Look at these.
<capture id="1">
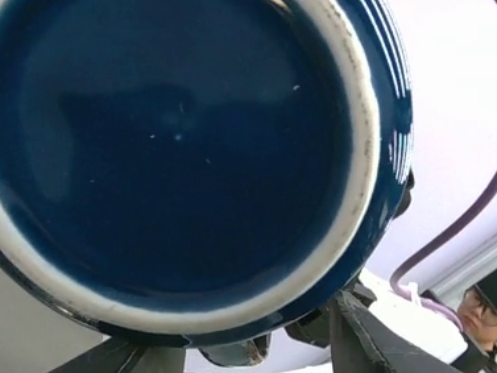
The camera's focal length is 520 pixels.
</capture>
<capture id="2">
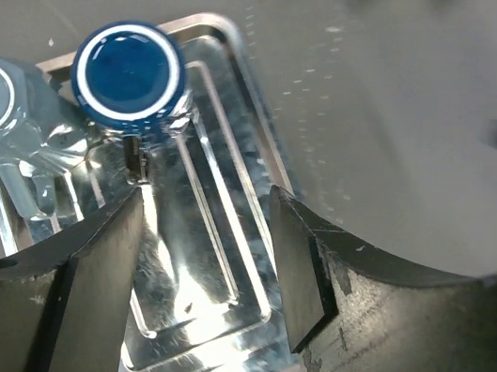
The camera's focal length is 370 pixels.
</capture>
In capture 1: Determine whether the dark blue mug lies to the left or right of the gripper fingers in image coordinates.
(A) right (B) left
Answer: B
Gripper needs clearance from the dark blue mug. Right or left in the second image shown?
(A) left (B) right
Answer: B
